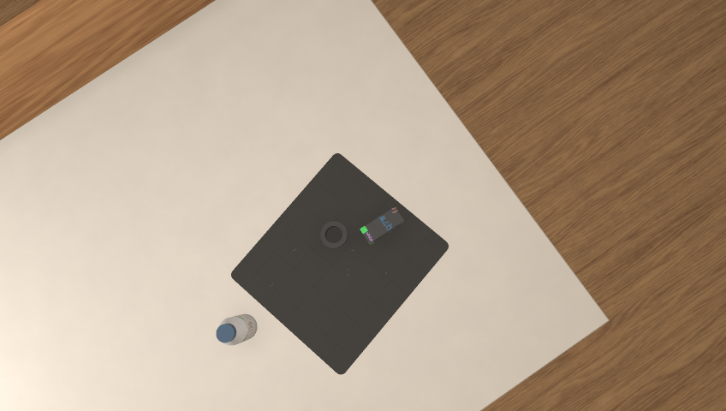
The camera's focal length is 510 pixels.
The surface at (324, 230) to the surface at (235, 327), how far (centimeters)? 22.9
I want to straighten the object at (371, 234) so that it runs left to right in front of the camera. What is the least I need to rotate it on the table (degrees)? 33
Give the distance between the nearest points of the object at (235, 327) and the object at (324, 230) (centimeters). 18.7
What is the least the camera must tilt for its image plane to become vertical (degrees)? 81
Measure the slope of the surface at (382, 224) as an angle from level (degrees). 0
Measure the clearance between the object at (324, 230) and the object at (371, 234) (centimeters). 2.5
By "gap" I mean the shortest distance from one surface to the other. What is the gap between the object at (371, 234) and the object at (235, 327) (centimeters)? 25.2
